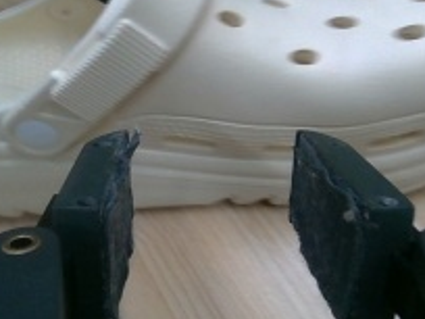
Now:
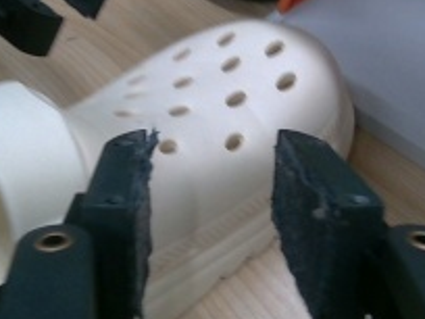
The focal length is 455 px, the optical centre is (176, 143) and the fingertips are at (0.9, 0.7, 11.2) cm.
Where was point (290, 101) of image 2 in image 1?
[404, 52]
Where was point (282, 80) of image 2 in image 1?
[409, 28]
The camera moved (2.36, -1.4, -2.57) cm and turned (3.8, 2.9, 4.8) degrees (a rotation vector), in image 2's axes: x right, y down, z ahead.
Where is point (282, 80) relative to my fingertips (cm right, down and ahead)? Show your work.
In image 1: (409, 28)
Lens distortion: small
With the camera's turn undone = (409, 28) rotated by (-3.8, -2.9, -4.8) degrees = (369, 45)
Disparity in x = 369 − 282 = 87 px
Pixels from centre = 369 − 176 = 193 px
Depth = (focal length × move right − pixels from centre × move ahead) ÷ disparity = (455 × 2.36 − 193 × (-2.57)) ÷ 87 = (1073.8 − (-496.01)) ÷ 87 = 1569.81 ÷ 87 = 18.0 cm
Right of the camera = (x − centre x) × depth ÷ focal length = (282 − 176) × 18.0 ÷ 455 = 4.2 cm
Down from the camera = (y − centre y) × depth ÷ focal length = (80 − 143) × 18.0 ÷ 455 = -2.5 cm
From the fingertips = (right, down, depth) − fingertips = (4.2, -2.5, 18.0) − (0.9, 0.7, 11.2) = (3.3, -3.2, 6.8) cm
If I closed now, would that point be between the fingertips? no
